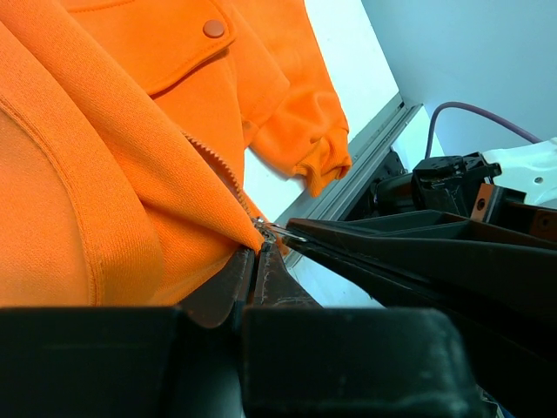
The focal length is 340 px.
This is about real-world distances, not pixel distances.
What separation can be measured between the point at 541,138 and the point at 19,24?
711mm

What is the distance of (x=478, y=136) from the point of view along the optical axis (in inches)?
24.76

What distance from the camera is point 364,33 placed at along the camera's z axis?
0.542m

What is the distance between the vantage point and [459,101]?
60.9 centimetres

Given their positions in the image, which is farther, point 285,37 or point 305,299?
point 285,37

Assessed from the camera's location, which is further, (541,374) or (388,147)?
(388,147)

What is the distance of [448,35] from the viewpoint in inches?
21.98

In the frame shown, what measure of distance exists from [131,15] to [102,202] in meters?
0.196

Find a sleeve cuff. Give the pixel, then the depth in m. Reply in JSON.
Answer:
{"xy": [318, 160], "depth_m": 0.366}

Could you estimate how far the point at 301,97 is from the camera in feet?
1.208

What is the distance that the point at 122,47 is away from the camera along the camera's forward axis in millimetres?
234

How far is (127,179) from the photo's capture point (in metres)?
0.120

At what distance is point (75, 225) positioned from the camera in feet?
0.365

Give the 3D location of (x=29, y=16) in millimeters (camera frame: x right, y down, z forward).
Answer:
(-77, -62, 107)

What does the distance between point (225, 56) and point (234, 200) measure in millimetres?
187

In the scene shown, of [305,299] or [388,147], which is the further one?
[388,147]

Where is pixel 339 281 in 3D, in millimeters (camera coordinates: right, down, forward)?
(78, 80, 395)
